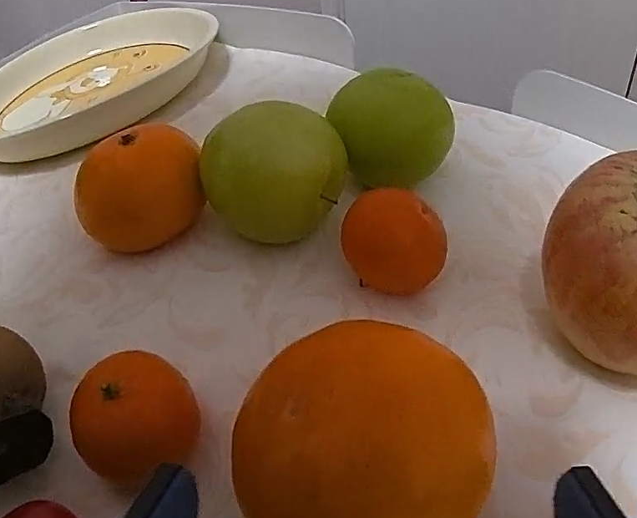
point <464, 130> camera distance - 9.8 inches
point <356, 171> camera distance - 7.9 inches
point <600, 51> camera distance - 35.2 inches
point <331, 392> camera distance - 3.7 inches
